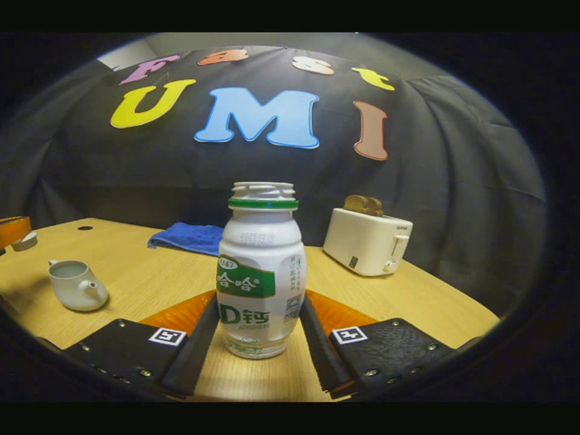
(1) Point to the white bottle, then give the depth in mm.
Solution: 261,272, 96 mm
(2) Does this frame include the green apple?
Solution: No
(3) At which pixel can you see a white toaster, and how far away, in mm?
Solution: 368,241, 396 mm
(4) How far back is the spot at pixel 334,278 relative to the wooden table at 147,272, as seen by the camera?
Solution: Roughly 127 mm
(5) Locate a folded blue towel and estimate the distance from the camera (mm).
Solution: 186,237, 425 mm
